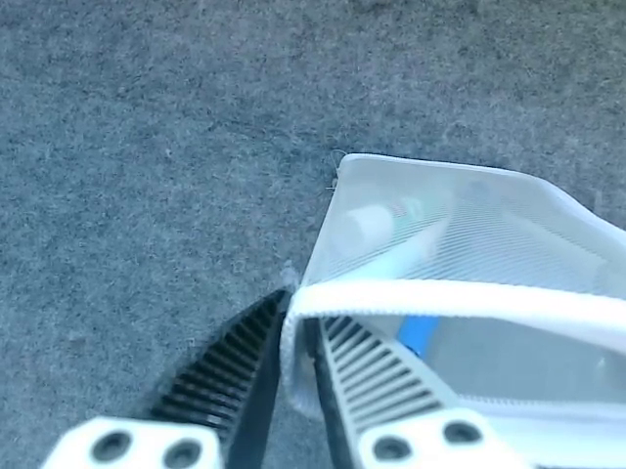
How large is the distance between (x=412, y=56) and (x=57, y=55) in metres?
0.224

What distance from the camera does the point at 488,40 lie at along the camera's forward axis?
277mm

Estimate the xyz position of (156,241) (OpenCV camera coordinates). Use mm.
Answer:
(-95, 6, 272)

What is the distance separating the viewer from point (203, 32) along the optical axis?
280 millimetres

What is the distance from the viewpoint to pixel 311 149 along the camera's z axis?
0.275 meters

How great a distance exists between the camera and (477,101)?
0.900 feet

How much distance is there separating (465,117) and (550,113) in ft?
0.170

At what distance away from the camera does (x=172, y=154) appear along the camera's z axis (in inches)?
10.84

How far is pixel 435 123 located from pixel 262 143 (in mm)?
108

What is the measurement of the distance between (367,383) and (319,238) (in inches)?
6.84

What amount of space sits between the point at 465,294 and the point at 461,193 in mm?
154

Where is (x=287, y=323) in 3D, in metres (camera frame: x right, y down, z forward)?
(-0.006, 0.024, 0.114)

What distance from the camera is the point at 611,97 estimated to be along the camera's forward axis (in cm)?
27.2

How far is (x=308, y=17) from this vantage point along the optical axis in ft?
0.920

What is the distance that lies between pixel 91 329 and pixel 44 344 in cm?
3.0

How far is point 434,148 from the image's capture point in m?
0.274

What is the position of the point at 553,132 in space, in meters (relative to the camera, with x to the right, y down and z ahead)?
(0.148, -0.061, 0.272)

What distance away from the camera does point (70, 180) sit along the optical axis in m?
0.276
